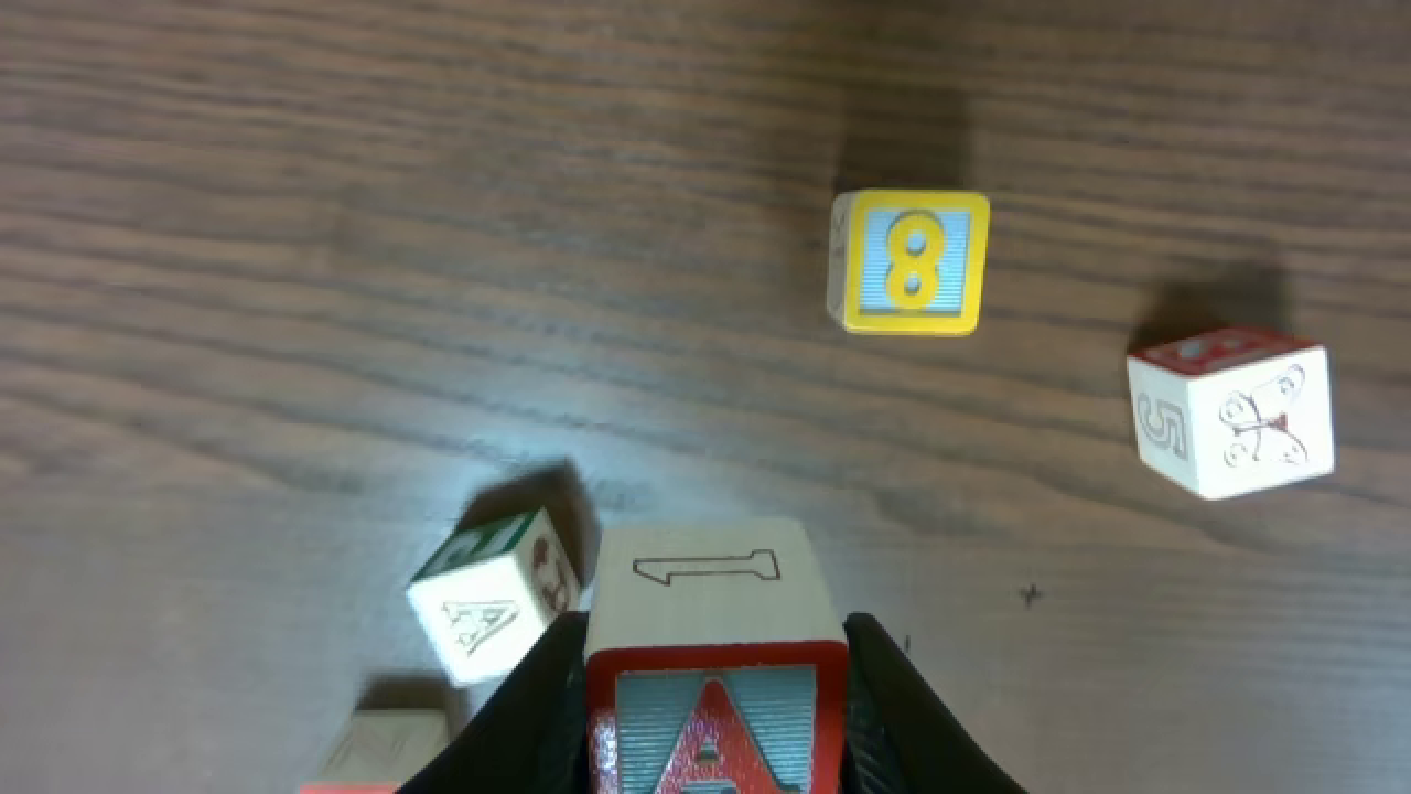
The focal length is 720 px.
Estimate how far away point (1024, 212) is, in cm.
17.9
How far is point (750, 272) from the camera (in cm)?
18.4
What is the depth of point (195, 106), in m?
0.178
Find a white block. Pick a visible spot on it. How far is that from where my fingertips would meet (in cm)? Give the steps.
Where the fingertips would meet: at (703, 651), depth ≈ 9.5 cm
White block: at (492, 587), depth ≈ 17.5 cm
Forward = object depth - fingertip depth = 17.5 - 9.5 = 8.0 cm
Right of the fingertips ≈ -5.2 cm
Down from the fingertips ≈ 1.3 cm
Total distance = √(forward² + right² + down²) = √(8.0² + (-5.2)² + 1.3²) = 9.6 cm
